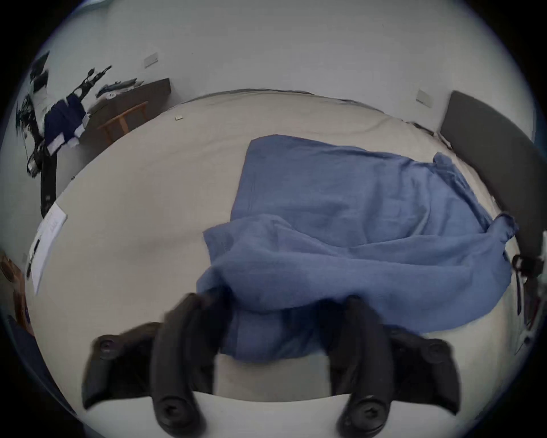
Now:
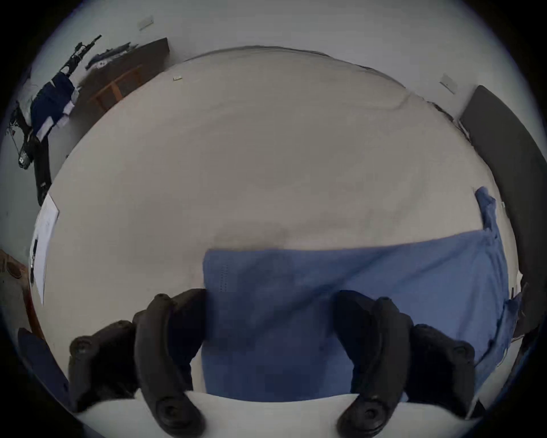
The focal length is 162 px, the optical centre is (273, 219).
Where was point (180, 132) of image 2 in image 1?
[180, 161]
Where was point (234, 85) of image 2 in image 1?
[225, 126]
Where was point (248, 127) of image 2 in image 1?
[232, 157]
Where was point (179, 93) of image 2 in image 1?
[180, 132]
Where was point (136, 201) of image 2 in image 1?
[144, 206]
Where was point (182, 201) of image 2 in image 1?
[179, 205]
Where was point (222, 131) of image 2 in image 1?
[212, 160]
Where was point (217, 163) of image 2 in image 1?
[207, 181]
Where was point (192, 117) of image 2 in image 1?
[190, 150]
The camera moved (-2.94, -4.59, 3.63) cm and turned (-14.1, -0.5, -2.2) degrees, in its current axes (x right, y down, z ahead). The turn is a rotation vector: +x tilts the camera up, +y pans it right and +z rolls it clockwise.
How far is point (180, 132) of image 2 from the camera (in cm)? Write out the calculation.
In image 1: (180, 161)
Lens distortion: too large to triangulate
Depth by eye ≈ 17.1 cm
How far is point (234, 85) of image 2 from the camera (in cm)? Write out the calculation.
In image 1: (225, 126)
Lens distortion: too large to triangulate
Depth by eye ≈ 24.6 cm
